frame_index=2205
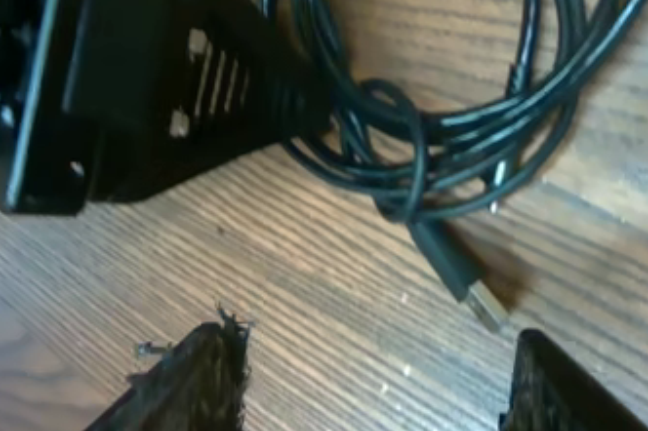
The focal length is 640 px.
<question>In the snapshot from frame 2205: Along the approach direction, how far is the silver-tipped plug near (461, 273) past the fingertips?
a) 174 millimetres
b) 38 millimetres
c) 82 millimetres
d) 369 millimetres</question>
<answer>c)</answer>
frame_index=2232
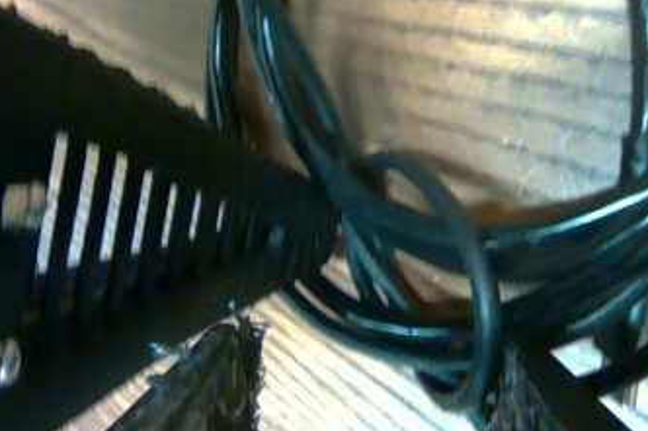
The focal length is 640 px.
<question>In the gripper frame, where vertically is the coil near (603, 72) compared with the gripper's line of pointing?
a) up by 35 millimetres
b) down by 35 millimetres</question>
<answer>a)</answer>
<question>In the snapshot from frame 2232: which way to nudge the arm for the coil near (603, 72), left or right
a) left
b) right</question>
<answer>b)</answer>
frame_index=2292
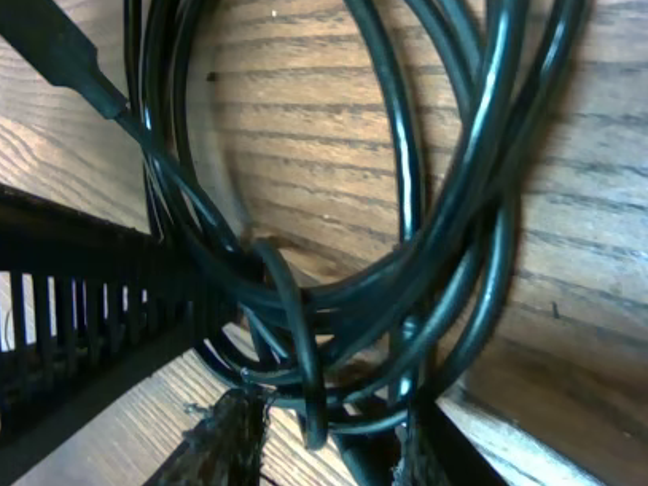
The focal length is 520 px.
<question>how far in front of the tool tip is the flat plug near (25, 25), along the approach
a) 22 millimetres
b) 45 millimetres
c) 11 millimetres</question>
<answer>b)</answer>
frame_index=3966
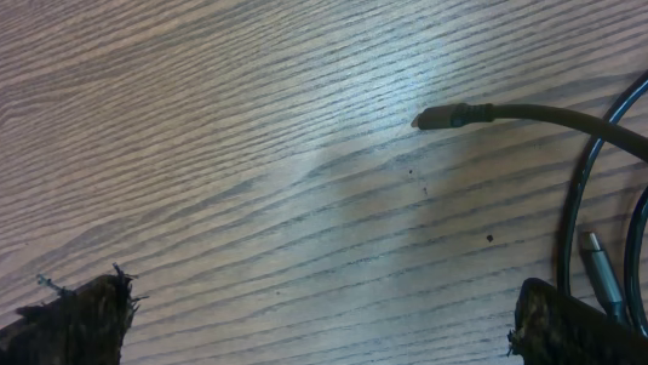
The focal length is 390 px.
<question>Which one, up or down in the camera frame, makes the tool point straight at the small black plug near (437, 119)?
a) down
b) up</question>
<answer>b)</answer>
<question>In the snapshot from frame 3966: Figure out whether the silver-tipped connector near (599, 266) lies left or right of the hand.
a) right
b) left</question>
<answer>a)</answer>
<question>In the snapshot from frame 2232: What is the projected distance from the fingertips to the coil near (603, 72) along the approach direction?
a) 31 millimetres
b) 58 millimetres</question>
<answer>a)</answer>
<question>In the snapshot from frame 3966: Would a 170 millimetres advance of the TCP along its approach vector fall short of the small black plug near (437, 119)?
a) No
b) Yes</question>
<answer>a)</answer>
